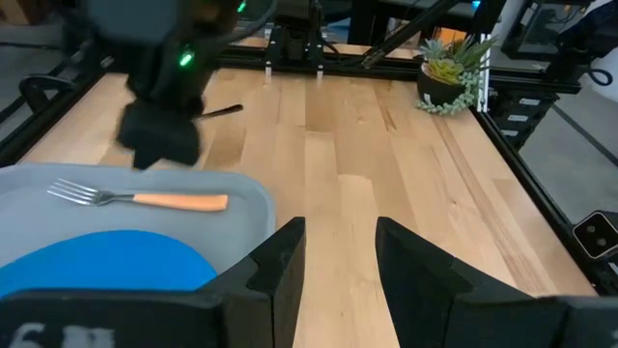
Determine the axial distance between the fingertips and the tray at pixel 43,220. Use cm.
21.7

Must the end effector translate rightward to align with the fork at pixel 87,196? Answer yes or no.
No.

Estimate how much forward motion is left before the fingertips draw level with the fork at pixel 87,196. Use cm.
25.4

Lateral offset direction of the tray at pixel 43,220 relative to the TCP: left or right?
left

